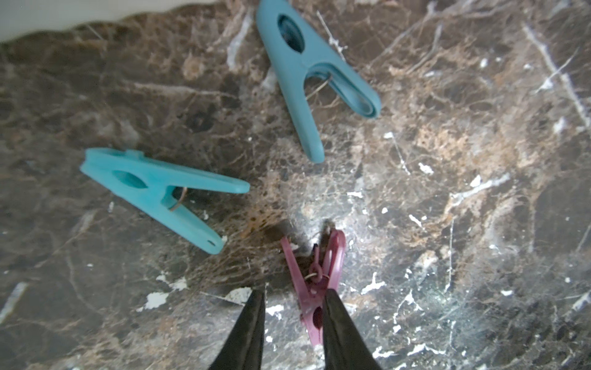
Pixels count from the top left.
(1) After applying np.flipud to the image, which would appear higher, the teal clothespin seen at (140,179) or the red clothespin seen at (323,278)?
Solution: the red clothespin
(2) If someone pokes the left side of the teal clothespin seen at (140,179) from the camera's perspective, does it slide closer or farther with respect to the red clothespin seen at (323,278)?
Solution: closer
(3) Does dragging the teal clothespin seen at (140,179) leftward take it away from the middle of the image?
Solution: yes
